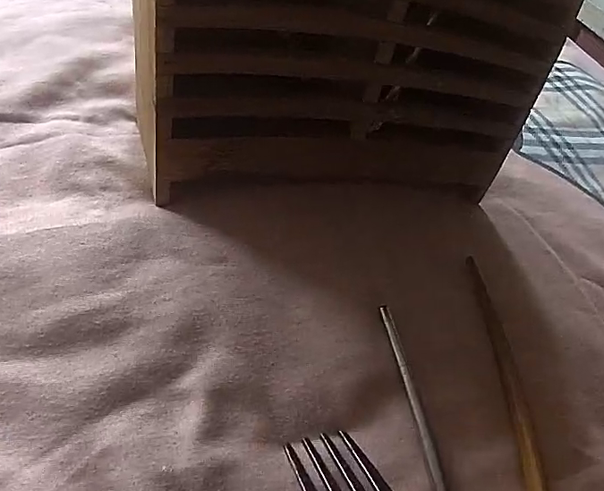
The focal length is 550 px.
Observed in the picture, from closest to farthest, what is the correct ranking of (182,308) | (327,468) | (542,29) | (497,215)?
(327,468) < (182,308) < (542,29) < (497,215)

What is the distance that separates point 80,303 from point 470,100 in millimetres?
154

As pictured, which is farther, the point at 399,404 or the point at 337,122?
the point at 337,122

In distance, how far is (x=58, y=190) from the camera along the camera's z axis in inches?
6.94

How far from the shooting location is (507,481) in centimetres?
14.3

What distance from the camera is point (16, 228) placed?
16.0 centimetres

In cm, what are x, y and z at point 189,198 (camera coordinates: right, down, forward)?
(-3.8, -1.7, 18.8)

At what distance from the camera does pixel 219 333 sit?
0.498 ft

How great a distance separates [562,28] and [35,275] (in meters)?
0.202

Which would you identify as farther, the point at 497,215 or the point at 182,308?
the point at 497,215

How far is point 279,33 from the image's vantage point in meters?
0.156

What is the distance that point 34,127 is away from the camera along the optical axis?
0.657ft

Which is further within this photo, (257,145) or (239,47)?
(257,145)

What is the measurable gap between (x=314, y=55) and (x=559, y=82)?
11.66 inches

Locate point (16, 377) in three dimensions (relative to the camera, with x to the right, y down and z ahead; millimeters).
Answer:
(-73, 32, 125)

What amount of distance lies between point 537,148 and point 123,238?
235 millimetres

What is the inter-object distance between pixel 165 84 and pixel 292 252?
6.6 centimetres

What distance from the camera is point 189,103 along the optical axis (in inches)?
6.43

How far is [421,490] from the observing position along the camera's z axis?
134mm

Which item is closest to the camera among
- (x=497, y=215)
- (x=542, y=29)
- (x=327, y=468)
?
(x=327, y=468)

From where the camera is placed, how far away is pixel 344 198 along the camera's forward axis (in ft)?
0.681

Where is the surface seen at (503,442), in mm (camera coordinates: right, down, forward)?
(63, 54, 152)

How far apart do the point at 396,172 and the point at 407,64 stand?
1.90 inches
